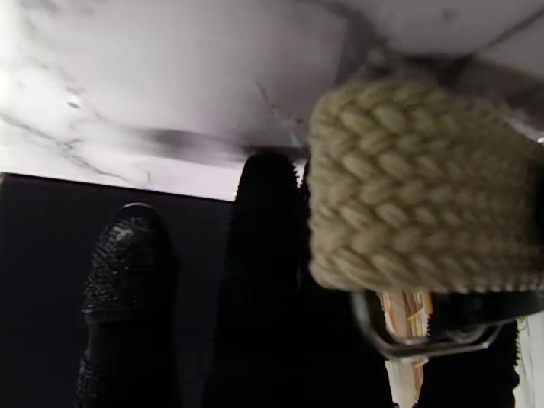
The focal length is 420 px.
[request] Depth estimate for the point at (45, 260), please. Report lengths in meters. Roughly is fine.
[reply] 0.15 m
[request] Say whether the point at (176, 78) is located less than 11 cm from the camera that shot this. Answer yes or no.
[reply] yes
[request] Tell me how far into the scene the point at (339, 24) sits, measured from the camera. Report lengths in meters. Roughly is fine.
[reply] 0.06 m
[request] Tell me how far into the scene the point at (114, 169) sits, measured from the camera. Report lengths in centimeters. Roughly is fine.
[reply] 15 cm
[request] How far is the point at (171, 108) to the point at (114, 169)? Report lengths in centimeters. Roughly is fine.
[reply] 6 cm
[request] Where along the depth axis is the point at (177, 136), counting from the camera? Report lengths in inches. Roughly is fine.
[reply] 4 in
